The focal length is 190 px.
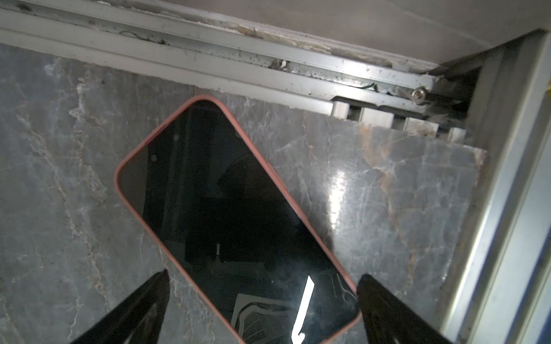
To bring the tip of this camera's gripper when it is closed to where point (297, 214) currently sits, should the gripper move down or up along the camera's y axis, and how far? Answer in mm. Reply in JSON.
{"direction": "up", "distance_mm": 29}

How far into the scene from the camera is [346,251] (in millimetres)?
118

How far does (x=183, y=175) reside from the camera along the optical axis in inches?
4.10

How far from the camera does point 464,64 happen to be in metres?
0.14

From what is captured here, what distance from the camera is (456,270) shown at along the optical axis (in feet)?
0.39

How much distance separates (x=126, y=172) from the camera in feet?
0.34

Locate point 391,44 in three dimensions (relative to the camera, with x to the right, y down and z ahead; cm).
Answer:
(9.0, -8.4, 13.5)

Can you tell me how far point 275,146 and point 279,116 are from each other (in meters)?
0.02

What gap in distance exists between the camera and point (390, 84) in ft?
0.49

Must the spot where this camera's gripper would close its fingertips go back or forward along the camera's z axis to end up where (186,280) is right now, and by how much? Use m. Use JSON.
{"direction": "forward", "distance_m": 0.030}

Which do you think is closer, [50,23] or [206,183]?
[206,183]

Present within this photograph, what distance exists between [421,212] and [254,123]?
0.11 meters

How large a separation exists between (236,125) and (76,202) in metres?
0.11

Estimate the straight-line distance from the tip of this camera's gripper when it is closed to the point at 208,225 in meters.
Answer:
0.04

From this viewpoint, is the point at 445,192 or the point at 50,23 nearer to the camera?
the point at 445,192

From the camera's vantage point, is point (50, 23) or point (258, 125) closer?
point (258, 125)

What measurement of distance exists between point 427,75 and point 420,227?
11.0cm

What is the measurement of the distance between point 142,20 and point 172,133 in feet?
0.33

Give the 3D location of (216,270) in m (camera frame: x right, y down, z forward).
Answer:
(-0.027, 0.053, 0.111)

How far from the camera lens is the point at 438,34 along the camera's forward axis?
0.12m

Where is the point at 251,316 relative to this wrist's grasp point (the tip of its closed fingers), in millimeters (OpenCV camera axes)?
(-6, 30, 21)

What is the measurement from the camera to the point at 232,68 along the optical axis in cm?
14.6

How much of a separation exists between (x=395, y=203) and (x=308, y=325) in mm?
86

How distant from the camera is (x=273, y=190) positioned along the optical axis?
0.340 ft

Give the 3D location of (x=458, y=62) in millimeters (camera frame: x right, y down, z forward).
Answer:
(138, -73, 137)
